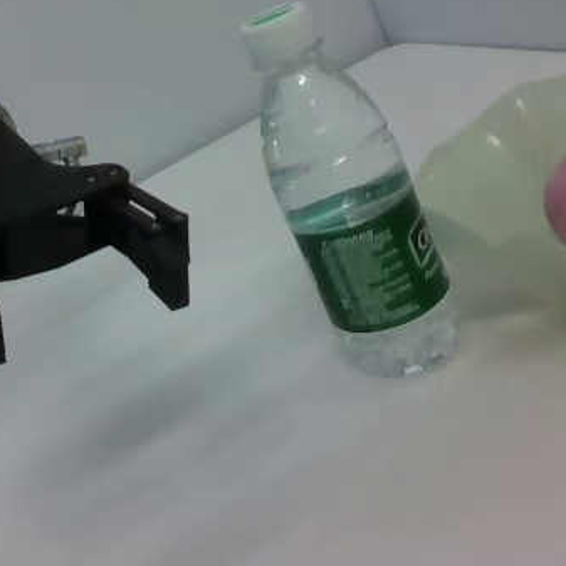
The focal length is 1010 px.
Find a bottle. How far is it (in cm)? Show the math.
Position in the image: (333, 162)
Edges: (269, 12), (421, 369)
Size in pixels = sqrt((421 - 269)^2 + (369 - 12)^2) = 388 px
True size ≈ 17.9 cm
Distance from the camera = focal length * true size / size in pixels = 1010 * 17.9 / 388 = 46.6 cm
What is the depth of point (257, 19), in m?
0.450
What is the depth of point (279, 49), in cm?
43.8
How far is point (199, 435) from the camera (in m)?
0.504
